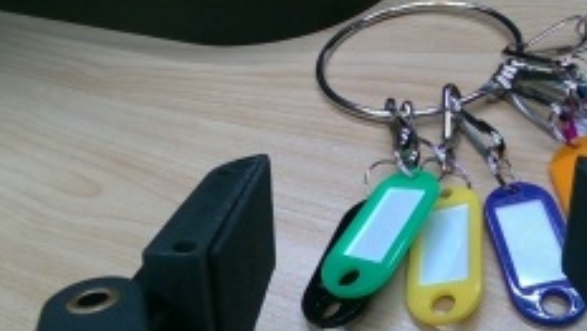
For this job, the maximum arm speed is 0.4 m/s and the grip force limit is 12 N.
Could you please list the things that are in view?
In view are a metal ring with clasps, several coloured plastic tags, dark gripper parts, a dark shape at the top and a wood-grain surface.
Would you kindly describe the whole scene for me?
A large metal ring holding several colourful plastic tags on small metal clasps lies on a light wood-grain surface. Dark gripper parts show at the lower left and at the right edge, and a dark shape runs along the top of the view.
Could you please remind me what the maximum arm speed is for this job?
The maximum arm speed for this job is 0.4 m/s.
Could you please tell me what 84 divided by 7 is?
12
What's the z-distance of the counter at pixel <29, 150> from the camera? In cm, please.
23.5 centimetres
I'd like to know the distance between the counter at pixel <29, 150> and pixel <347, 327>. In cm, please.
15.6 centimetres
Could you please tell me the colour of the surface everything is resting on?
Light beige wood tone
